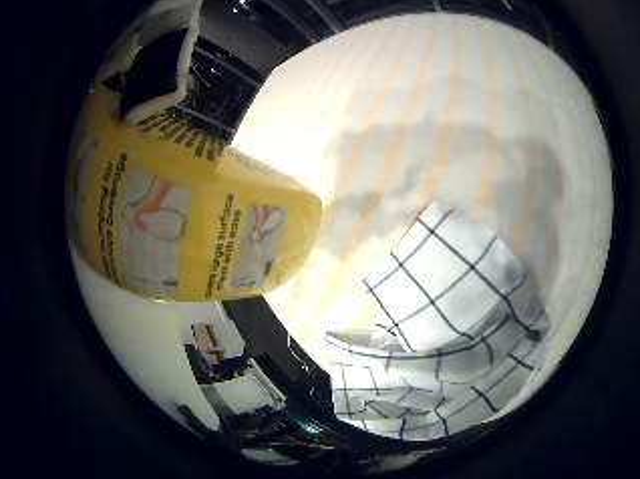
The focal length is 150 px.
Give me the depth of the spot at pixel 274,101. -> Around 49.5 centimeters.
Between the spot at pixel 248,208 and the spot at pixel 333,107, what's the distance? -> Around 33.4 centimeters.
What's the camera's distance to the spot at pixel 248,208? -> Around 10.0 centimeters.
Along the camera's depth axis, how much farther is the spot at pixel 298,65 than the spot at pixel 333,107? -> Around 17.1 centimeters.
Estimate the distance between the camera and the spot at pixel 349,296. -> Around 22.6 centimeters.
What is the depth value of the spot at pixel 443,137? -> Around 13.4 centimeters.
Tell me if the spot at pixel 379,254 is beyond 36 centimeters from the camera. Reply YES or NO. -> NO.
